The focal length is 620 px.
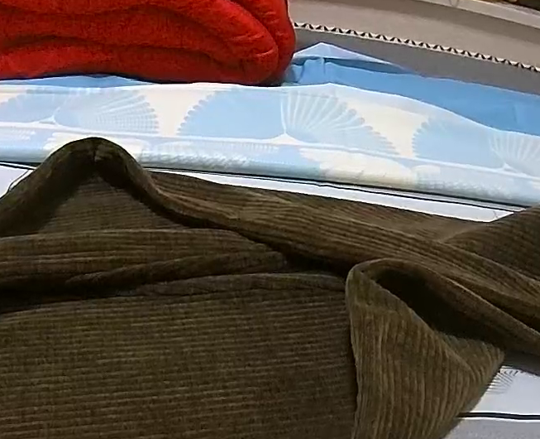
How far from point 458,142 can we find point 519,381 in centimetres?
47.2

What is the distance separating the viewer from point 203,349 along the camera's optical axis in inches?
15.96

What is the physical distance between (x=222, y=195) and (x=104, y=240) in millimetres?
134

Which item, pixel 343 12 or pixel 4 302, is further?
pixel 343 12

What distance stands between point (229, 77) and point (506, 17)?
769mm

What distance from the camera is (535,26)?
1.316 metres

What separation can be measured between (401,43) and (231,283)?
1008 mm

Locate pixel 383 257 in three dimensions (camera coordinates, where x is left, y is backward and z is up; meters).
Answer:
(-0.085, -0.460, -0.027)

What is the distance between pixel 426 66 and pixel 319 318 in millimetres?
859

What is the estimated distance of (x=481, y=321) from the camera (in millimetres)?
420

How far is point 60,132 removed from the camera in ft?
2.383

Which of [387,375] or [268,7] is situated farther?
[268,7]

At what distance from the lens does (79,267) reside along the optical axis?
439 millimetres

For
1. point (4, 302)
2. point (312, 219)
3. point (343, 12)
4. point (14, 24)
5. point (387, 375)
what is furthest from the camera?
point (343, 12)

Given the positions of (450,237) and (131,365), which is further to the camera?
(450,237)

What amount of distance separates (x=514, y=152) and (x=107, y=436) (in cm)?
70.5

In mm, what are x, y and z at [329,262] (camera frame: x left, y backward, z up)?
(-46, -480, -33)

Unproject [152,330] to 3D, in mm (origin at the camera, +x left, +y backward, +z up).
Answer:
(81, -416, -75)

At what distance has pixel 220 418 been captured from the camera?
0.353 m

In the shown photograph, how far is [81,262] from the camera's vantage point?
1.450ft

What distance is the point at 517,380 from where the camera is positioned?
41.9 centimetres

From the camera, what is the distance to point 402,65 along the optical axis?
1158mm

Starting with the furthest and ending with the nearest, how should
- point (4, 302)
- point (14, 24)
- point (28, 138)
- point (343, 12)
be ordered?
point (343, 12) > point (14, 24) > point (28, 138) > point (4, 302)
